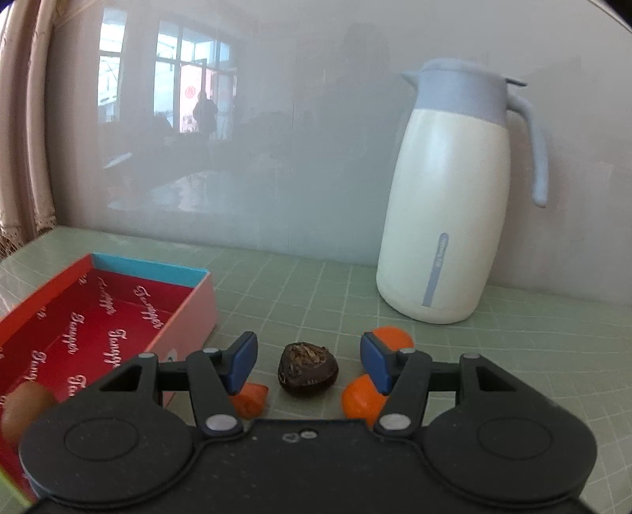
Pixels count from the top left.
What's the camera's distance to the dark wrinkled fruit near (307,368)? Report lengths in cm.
20.3
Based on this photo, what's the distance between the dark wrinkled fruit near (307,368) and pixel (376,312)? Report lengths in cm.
12.8
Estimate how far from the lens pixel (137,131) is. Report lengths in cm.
40.8
